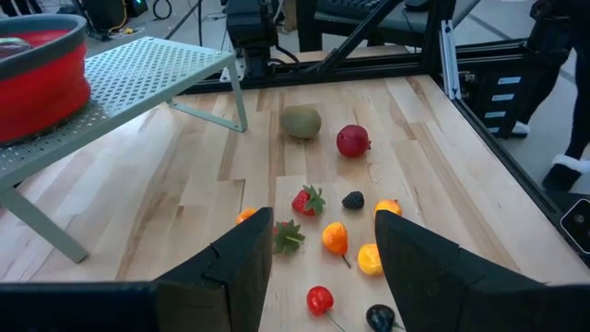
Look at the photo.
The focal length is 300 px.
<question>Would moving the gripper 130 mm in its pointing direction leave it still before the dark berry at [353, 202]? Write 1 for yes and 0 for no.</question>
<answer>1</answer>
<question>I need to line up with the kiwi at [300, 116]. How far sideways (millimetres)? Reply in plain English.</question>
<answer>The left/right gap between the gripper fingers and the kiwi at [300, 116] measures 8 mm left.</answer>
<question>The red fruit at [353, 143], relative to the gripper: left side or right side? Reply in plain English.</question>
<answer>From the hand's current position, the red fruit at [353, 143] is to the right.</answer>
<question>Find the left/right offset of the dark berry at [353, 202] relative to the tips of the gripper. In millimetres, please. Reply in plain English.</question>
<answer>Lining my fingers up with the dark berry at [353, 202] takes a sideways move of 57 mm right.</answer>
<question>Could you estimate how far the red fruit at [353, 143] is from the camera (millimetres)? Reply in plain English.</question>
<answer>The distance from the camera to the red fruit at [353, 143] is 424 mm.</answer>
